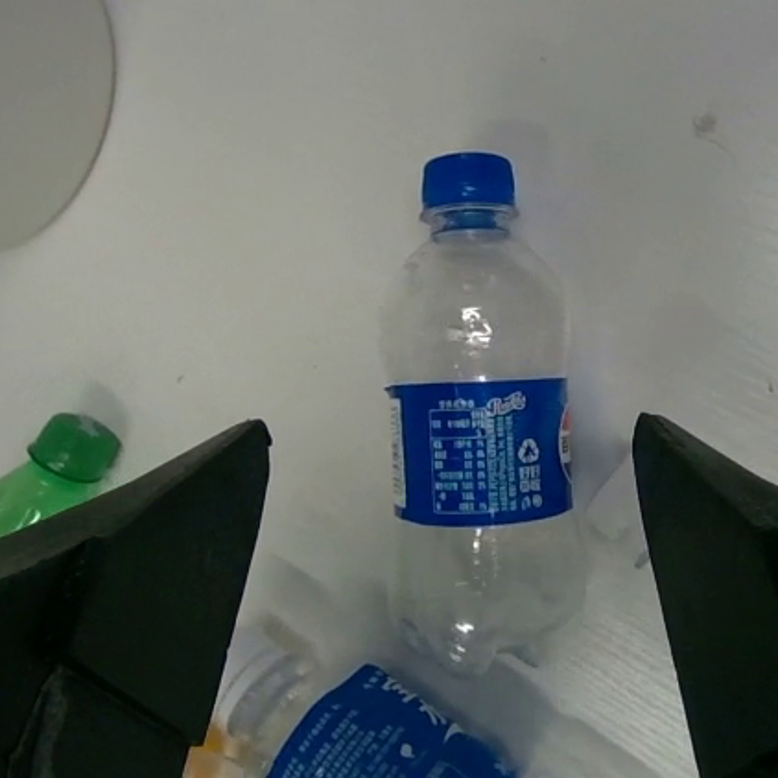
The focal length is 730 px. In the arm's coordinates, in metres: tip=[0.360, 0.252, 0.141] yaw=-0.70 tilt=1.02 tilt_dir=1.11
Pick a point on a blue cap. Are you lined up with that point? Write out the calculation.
Blue cap: at (465, 177)
Going straight down, the gripper lands at: (540, 428)
Error right in the image ≈ -0.022 m
Error up in the image ≈ 0.077 m
Image right, in the arm's axes = (cos(yaw), sin(yaw)) = (cos(-0.70), sin(-0.70)) = (0.765, -0.644)
Image up, in the arm's axes = (-sin(yaw), cos(yaw)) = (0.644, 0.765)
Move = error right · image right + error up · image up = -0.022 · (0.765, -0.644) + 0.077 · (0.644, 0.765) = (0.033, 0.073) m
New position = tip + move = (0.360, 0.252) + (0.033, 0.073) = (0.393, 0.325) m
Distance to move = √(0.033² + 0.073²) = 0.080 m
Lined up (within 0.02 m)? 0.080 ≥ 0.02, so no
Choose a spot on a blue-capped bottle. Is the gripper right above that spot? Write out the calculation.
Blue-capped bottle: at (491, 561)
Going straight down, the gripper lands at: (540, 428)
Error right in the image ≈ -0.015 m
Error up in the image ≈ -0.038 m
Image right, in the arm's axes = (cos(yaw), sin(yaw)) = (cos(-0.70), sin(-0.70)) = (0.765, -0.644)
Image up, in the arm's axes = (-sin(yaw), cos(yaw)) = (0.644, 0.765)
Move = error right · image right + error up · image up = -0.015 · (0.765, -0.644) + (-0.038) · (0.644, 0.765) = (-0.036, -0.019) m
New position = tip + move = (0.360, 0.252) + (-0.036, -0.019) = (0.324, 0.233) m
Distance to move = √((-0.036)² + (-0.019)²) = 0.041 m
Lined up (within 0.02 m)? 0.041 ≥ 0.02, so no
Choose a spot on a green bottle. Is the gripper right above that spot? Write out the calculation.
Green bottle: at (72, 454)
Going straight down, the gripper lands at: (540, 428)
Error right in the image ≈ -0.212 m
Error up in the image ≈ -0.011 m
Image right, in the arm's axes = (cos(yaw), sin(yaw)) = (cos(-0.70), sin(-0.70)) = (0.765, -0.644)
Image up, in the arm's axes = (-sin(yaw), cos(yaw)) = (0.644, 0.765)
Move = error right · image right + error up · image up = -0.212 · (0.765, -0.644) + (-0.011) · (0.644, 0.765) = (-0.169, 0.128) m
New position = tip + move = (0.360, 0.252) + (-0.169, 0.128) = (0.191, 0.380) m
Distance to move = √((-0.169)² + 0.128²) = 0.212 m
Lined up (within 0.02 m)? 0.212 ≥ 0.02, so no
